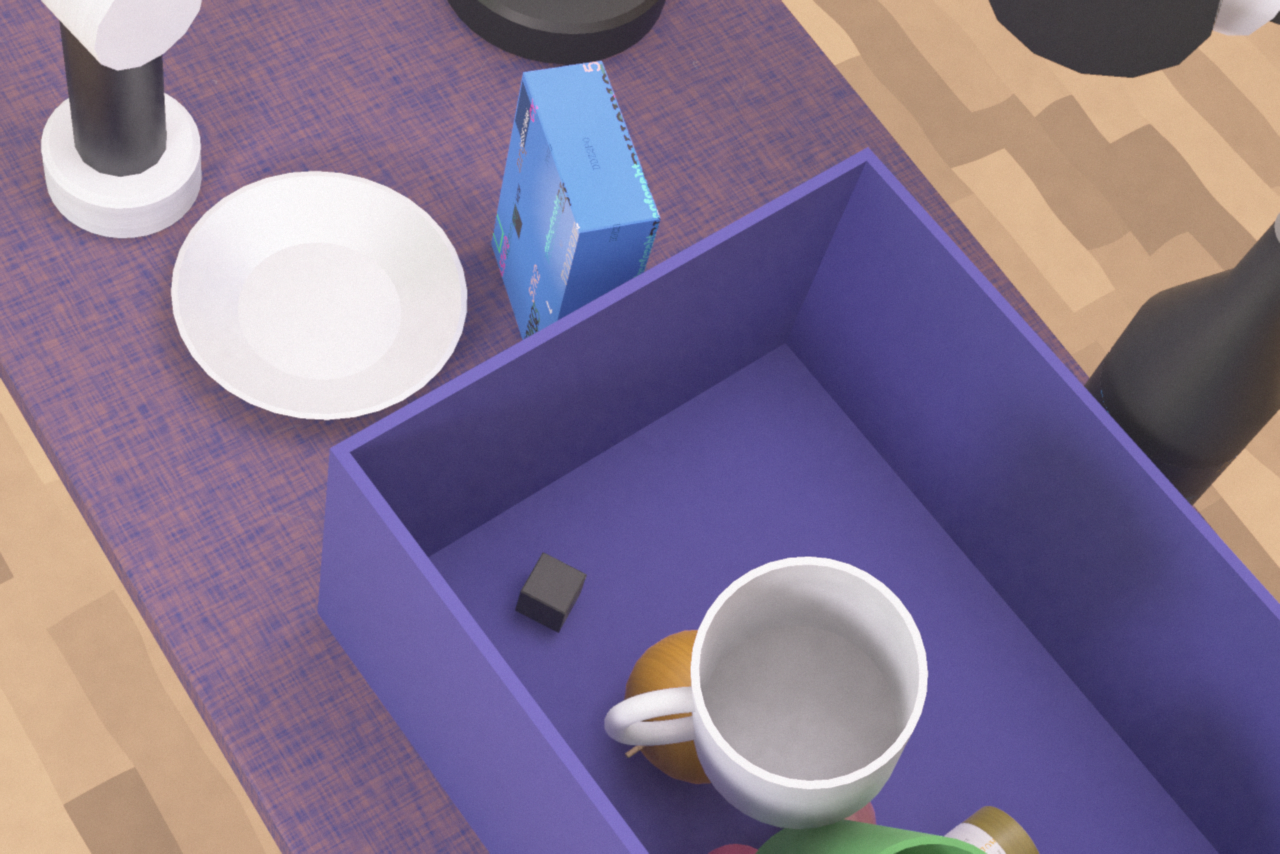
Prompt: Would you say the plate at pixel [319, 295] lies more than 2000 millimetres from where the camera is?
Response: nope

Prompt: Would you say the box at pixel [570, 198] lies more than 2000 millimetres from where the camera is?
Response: nope

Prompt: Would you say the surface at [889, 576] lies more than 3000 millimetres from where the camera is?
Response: nope

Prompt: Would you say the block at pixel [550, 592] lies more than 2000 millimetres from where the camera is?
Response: nope

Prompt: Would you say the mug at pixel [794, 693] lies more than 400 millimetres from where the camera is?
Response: yep

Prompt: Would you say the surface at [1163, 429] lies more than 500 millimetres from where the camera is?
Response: yep

